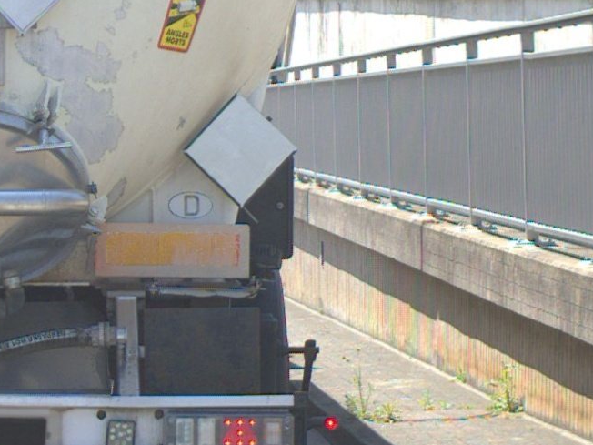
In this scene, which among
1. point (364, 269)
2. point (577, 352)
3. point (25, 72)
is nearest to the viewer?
point (25, 72)

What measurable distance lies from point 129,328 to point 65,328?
25 cm

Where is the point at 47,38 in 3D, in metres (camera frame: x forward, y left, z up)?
(10.41, 0.83, 0.61)

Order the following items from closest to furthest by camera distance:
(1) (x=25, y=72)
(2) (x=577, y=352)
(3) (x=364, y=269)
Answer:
1. (1) (x=25, y=72)
2. (2) (x=577, y=352)
3. (3) (x=364, y=269)

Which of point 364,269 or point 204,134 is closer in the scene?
point 204,134

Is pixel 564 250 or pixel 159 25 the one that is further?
pixel 564 250

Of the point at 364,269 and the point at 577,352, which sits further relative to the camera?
the point at 364,269

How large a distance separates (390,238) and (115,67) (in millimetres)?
15989

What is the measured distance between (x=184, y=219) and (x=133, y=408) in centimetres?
104

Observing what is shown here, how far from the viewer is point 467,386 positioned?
20.8 metres

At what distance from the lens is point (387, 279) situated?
27.8 metres

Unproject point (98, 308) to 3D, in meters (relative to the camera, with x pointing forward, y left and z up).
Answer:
(13.25, 0.84, -0.37)

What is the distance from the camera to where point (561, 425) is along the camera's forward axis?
1744 cm

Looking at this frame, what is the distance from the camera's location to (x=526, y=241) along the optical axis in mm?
19561

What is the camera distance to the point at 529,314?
62.6 feet

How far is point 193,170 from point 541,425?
265 inches

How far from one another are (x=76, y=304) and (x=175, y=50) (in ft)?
9.26

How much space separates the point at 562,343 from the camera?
17705 mm

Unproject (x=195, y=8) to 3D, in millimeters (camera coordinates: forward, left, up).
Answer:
(10730, 345, 730)

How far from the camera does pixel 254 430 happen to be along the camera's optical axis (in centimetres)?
1014

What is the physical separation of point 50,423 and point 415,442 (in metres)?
6.34

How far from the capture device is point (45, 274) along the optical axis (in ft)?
35.3

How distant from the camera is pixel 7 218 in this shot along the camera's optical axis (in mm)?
10136
